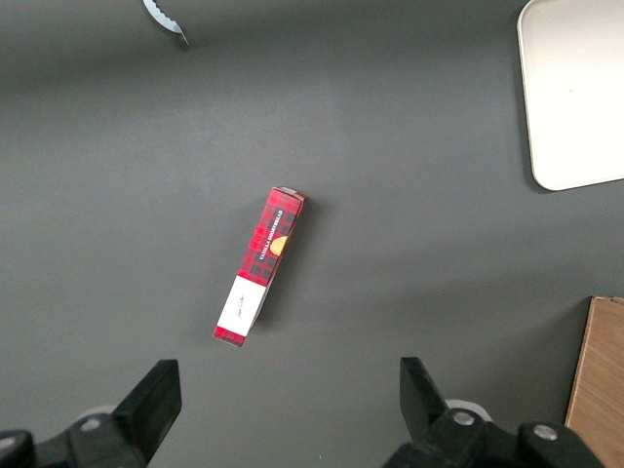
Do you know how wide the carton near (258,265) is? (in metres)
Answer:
0.043 m
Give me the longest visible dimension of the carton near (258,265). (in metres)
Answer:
0.218 m
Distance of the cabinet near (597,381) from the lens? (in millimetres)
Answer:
534 mm
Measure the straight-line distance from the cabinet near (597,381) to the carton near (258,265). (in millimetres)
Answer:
504 mm
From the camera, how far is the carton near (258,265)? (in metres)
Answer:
0.477 m
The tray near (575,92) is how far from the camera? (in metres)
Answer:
0.516 m
